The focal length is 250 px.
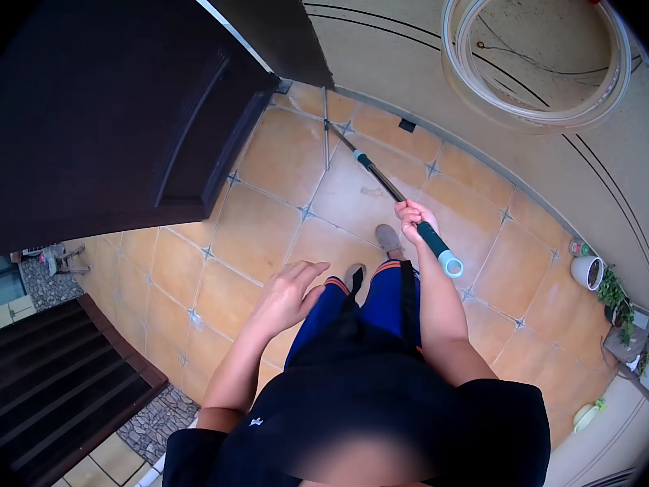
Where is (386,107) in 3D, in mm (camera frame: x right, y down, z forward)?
(325, -713, 1136)

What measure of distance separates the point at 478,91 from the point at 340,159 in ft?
2.853

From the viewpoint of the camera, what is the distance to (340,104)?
1214mm

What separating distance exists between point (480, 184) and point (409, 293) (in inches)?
38.07

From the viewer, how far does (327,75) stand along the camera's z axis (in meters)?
1.022

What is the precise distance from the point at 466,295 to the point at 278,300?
1211 millimetres

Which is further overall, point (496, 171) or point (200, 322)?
point (200, 322)

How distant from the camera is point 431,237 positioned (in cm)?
43.8

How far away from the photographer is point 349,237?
4.248ft

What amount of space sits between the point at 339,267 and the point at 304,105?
3.028ft

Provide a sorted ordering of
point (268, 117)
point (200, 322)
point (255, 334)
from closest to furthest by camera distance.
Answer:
point (255, 334) < point (268, 117) < point (200, 322)

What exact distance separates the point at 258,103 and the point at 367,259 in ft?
3.444

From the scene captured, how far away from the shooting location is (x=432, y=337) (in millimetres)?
357

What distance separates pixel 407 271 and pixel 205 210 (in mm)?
1189

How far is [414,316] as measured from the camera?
441mm

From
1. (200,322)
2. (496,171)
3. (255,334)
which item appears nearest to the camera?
(255,334)

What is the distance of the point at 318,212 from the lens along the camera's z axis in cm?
131.5

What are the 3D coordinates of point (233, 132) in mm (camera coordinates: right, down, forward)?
(-480, -591, 1162)

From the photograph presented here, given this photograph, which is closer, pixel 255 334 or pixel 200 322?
pixel 255 334

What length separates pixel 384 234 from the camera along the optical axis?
1214 millimetres

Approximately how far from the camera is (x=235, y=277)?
1358 millimetres

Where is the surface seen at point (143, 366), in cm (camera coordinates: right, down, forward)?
(-172.4, 114.7, 166.3)
